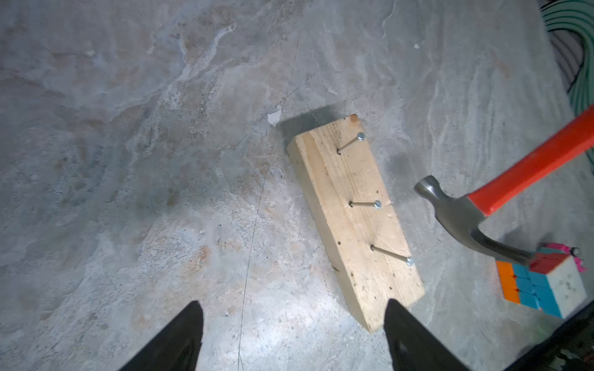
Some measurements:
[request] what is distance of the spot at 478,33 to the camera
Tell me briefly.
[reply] Roughly 32.8 cm from the viewpoint.
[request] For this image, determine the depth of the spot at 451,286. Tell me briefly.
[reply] 28.0 cm, roughly.
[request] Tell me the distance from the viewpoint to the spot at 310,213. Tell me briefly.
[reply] Roughly 24.2 cm from the viewpoint.
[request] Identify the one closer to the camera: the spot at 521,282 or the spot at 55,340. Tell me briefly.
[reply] Closer: the spot at 55,340
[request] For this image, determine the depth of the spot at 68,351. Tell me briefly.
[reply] About 18.4 cm from the camera.
